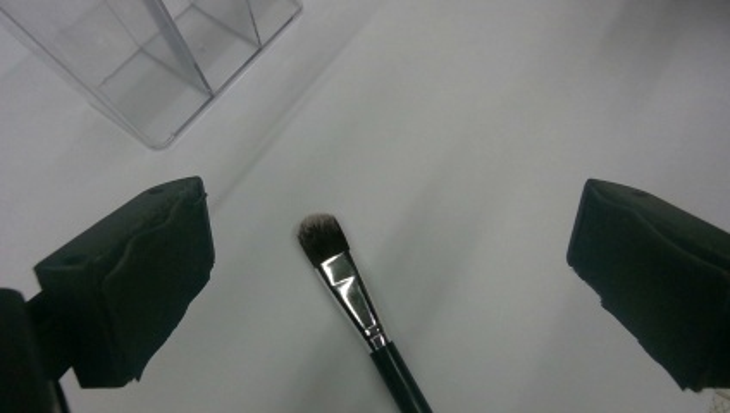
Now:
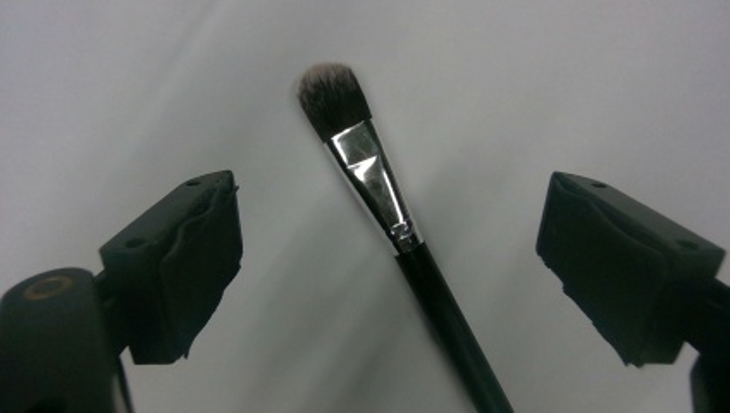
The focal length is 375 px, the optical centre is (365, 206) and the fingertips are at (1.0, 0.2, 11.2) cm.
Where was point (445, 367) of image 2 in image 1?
out of view
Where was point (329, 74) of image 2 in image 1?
[319, 221]
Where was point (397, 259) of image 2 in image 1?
[372, 356]
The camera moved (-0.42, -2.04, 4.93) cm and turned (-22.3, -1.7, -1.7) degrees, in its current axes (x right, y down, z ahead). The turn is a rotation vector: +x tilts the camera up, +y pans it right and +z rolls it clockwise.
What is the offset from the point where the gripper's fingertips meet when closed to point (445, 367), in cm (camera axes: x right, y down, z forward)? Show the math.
In image 1: out of view, so can't triangulate
Depth ≈ 14.0 cm
Right of the camera = (x − centre x) × depth / focal length = (445 − 365) × 14.0 / 375 = 3.0 cm
Down from the camera = (y − centre y) × depth / focal length = (367 − 206) × 14.0 / 375 = 6.0 cm
From the fingertips = (right, down, depth) − fingertips = (3.0, 6.0, 14.0) − (1.0, 0.2, 11.2) = (2.0, 5.8, 2.8) cm
Would closing now pinch that exact spot? no
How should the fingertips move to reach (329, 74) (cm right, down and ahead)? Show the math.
In image 1: (319, 221)
Lens distortion: small
Corrected for the turn = (319, 221) rotated by (22.3, 1.7, 1.7) degrees = (330, 68)
Disparity in y = 68 − 74 = -6 px, too small to triangulate
Depth ≈ 13.2 cm
Right of the camera = (x − centre x) × depth / focal length = (329 − 365) × 13.2 / 375 = -1.3 cm
Down from the camera = (y − centre y) × depth / focal length = (74 − 206) × 13.2 / 375 = -4.6 cm
From the fingertips = (right, down, depth) − fingertips = (-1.3, -4.6, 13.2) − (1.0, 0.2, 11.2) = (-2.3, -4.8, 2.0) cm
Would closing now pinch that exact spot? no
